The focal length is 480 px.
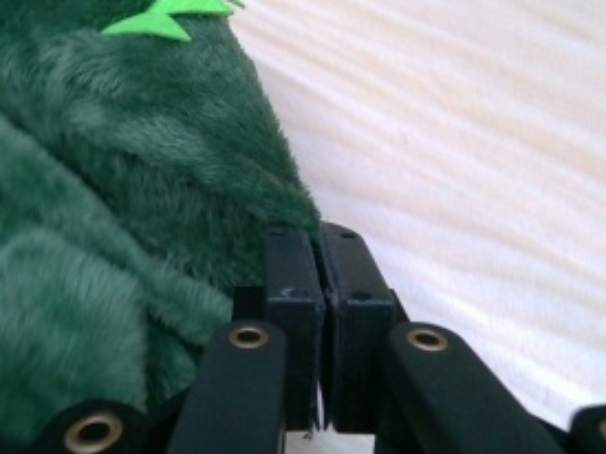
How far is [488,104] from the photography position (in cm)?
19.8

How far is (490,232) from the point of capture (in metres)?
0.17

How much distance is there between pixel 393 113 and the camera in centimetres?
19.2

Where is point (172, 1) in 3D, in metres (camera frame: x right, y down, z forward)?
(-0.031, -0.053, 0.110)

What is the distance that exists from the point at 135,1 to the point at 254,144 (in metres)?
0.04

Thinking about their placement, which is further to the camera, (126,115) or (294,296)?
(126,115)

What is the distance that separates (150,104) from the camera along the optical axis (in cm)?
9.8

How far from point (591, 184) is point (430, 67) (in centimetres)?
7.6

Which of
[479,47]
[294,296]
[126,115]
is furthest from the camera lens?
[479,47]

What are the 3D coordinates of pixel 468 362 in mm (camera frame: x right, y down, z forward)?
(22, 18, 67)

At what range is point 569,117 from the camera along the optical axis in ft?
0.65

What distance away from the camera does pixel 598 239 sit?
0.566ft

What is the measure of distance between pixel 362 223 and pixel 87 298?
0.321ft

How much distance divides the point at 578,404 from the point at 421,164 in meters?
0.09

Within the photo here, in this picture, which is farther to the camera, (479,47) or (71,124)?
(479,47)

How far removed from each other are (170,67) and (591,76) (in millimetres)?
185

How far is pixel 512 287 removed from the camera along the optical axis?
16.2 cm

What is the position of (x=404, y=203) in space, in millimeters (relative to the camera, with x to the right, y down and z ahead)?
(35, -8, 173)

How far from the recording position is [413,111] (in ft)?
0.63

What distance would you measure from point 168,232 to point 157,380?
0.04 meters

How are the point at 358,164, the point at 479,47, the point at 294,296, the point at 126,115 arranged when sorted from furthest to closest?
1. the point at 479,47
2. the point at 358,164
3. the point at 126,115
4. the point at 294,296

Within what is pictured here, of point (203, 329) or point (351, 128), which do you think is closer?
point (203, 329)

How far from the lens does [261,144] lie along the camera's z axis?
107mm
